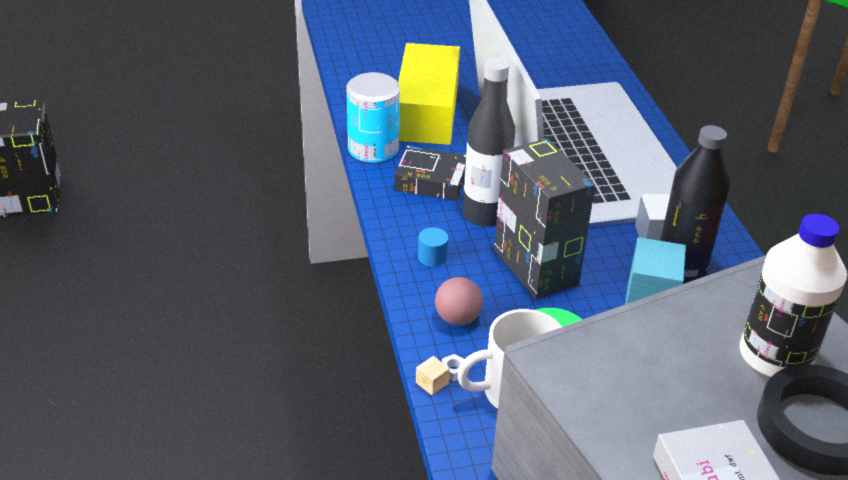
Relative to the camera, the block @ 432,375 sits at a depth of 115 cm.
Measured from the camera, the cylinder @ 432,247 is 131 cm away.
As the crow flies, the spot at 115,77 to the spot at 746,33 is 185 cm.
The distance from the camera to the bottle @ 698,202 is 123 cm.
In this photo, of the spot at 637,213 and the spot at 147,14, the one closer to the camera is the spot at 637,213.
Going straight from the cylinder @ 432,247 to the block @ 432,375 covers 21 cm.
